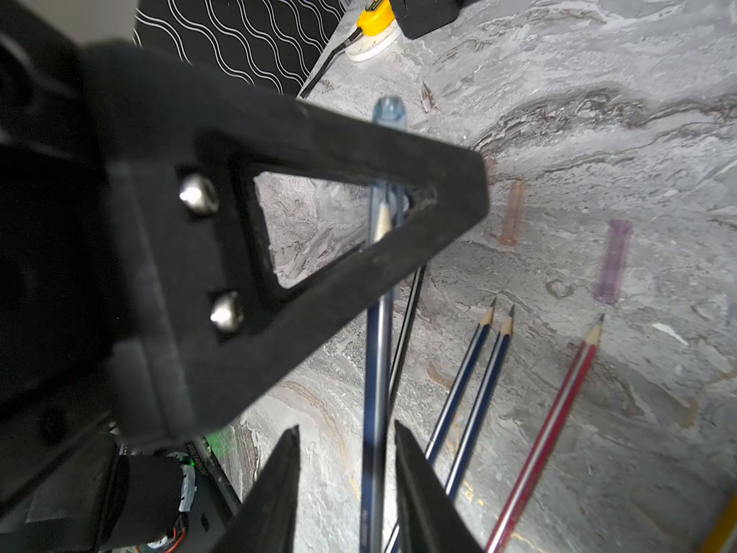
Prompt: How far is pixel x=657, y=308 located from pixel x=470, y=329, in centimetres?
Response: roughly 9.6cm

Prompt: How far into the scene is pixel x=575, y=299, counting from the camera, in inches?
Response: roughly 7.6in

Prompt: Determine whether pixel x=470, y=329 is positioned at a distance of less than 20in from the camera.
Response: yes

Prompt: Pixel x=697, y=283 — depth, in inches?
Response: roughly 6.7in

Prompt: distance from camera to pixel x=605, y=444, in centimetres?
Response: roughly 16.2cm

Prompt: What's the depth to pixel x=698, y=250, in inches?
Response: roughly 6.9in

